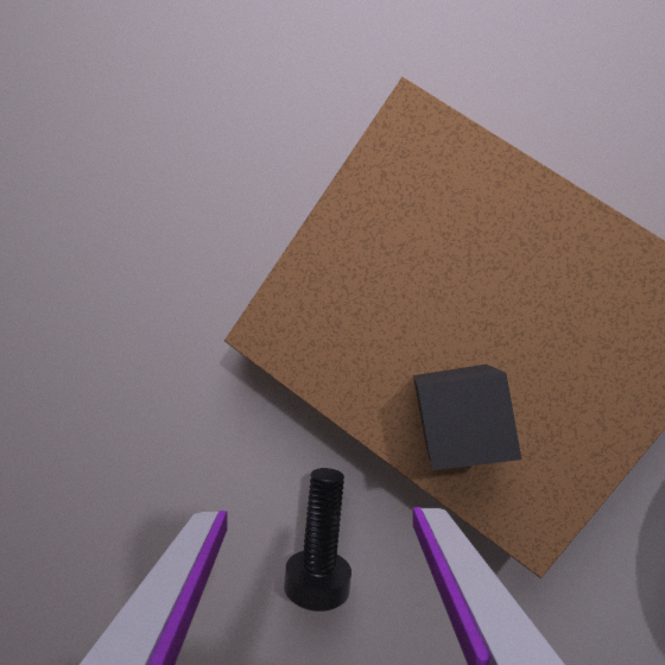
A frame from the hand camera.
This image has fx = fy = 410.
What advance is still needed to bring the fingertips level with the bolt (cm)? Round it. 12
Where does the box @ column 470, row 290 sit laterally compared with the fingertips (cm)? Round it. right: 8
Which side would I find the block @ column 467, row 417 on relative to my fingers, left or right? right
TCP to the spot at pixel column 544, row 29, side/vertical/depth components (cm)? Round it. right: 13, up: 20, forward: 15
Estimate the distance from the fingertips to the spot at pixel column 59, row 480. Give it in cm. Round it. 26
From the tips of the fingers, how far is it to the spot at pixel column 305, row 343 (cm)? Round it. 13
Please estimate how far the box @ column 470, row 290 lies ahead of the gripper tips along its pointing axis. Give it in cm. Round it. 11
